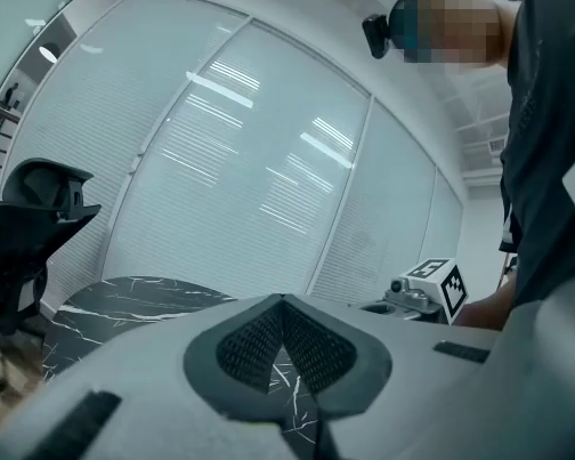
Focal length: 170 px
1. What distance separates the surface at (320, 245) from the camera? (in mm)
1004 mm.
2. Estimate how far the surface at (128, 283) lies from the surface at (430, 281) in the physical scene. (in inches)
31.9 in.
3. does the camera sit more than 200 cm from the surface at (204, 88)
No.
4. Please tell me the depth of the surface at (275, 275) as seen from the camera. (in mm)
922 mm.
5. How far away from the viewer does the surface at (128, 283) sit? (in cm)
47.3 cm.
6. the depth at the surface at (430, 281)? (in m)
0.183 m.
